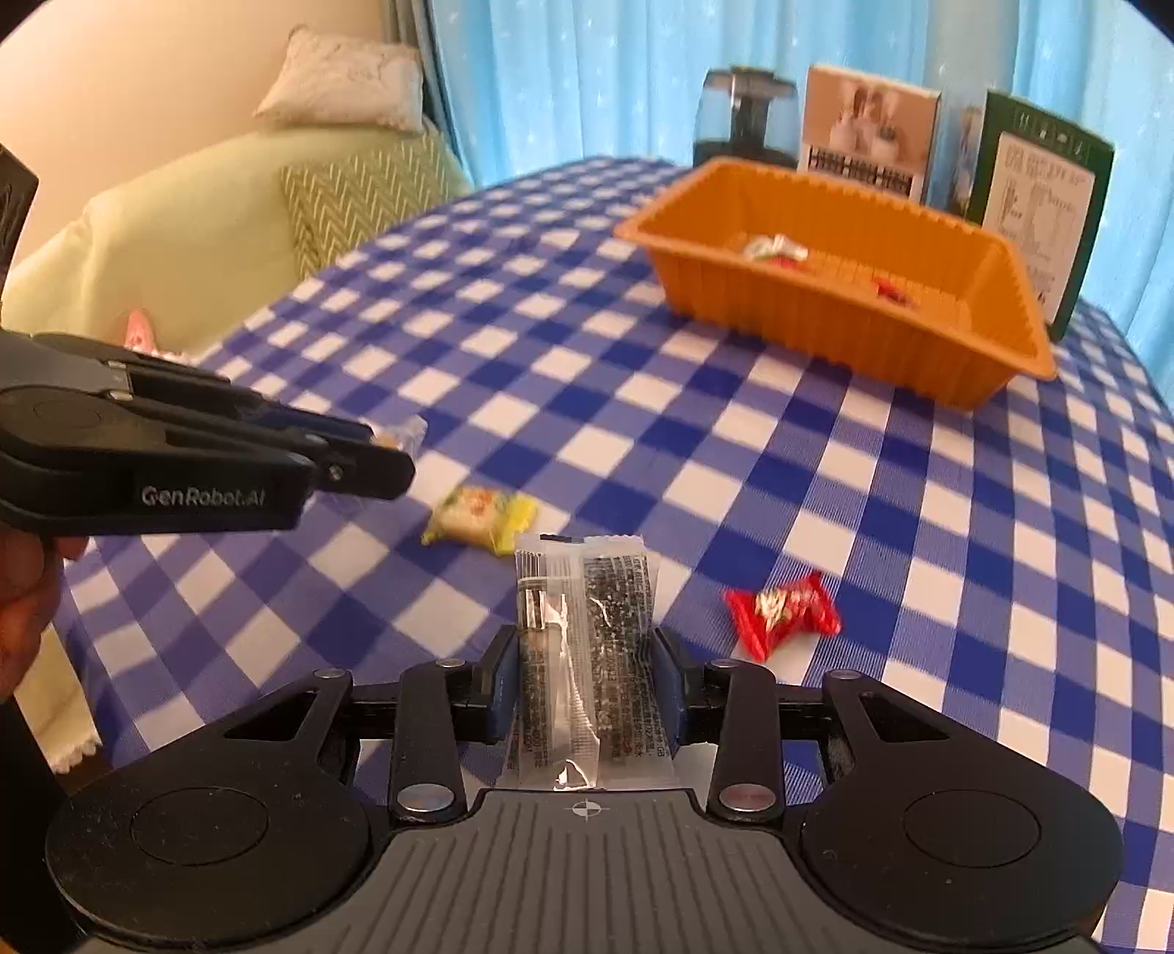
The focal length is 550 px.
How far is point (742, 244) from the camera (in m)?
0.426
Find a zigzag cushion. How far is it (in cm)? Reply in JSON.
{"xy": [353, 195], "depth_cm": 102.1}
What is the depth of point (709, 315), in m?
0.336
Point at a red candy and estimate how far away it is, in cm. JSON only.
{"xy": [782, 611], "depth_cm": 17.8}
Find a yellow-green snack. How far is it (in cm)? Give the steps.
Location: (481, 518)
Edge pixels: (432, 511), (531, 528)
Size in the image = √((531 − 432)² + (528 − 511)²) = 100 px
True size ≈ 4.2 cm
Distance = focal length × true size ÷ size in the image = 550 × 4.2 ÷ 100 = 23.1 cm
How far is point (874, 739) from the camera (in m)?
0.065
